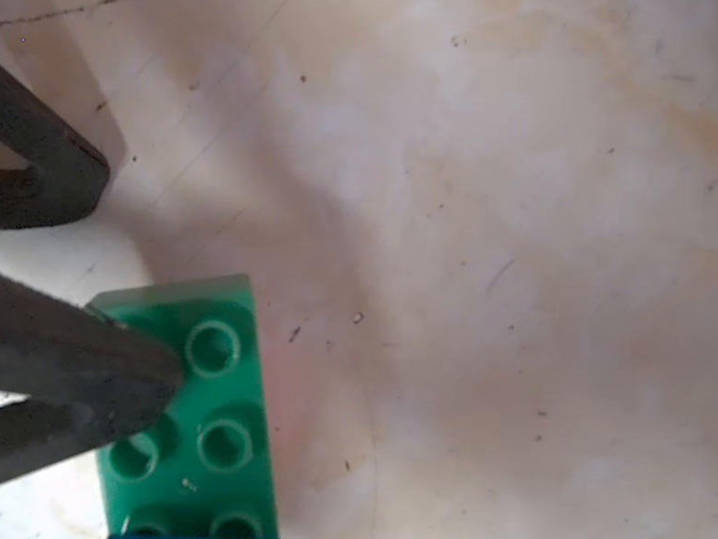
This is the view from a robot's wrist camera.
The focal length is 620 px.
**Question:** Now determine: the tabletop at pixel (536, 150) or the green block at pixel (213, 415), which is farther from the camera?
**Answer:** tabletop

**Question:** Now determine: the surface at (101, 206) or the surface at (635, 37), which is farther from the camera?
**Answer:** surface at (635, 37)

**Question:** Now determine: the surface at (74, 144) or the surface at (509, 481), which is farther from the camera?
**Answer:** surface at (509, 481)

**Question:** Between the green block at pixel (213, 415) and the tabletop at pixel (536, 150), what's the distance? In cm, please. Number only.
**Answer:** 9

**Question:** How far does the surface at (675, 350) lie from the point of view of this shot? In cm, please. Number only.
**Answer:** 17

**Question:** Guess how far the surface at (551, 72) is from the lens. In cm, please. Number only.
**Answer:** 15

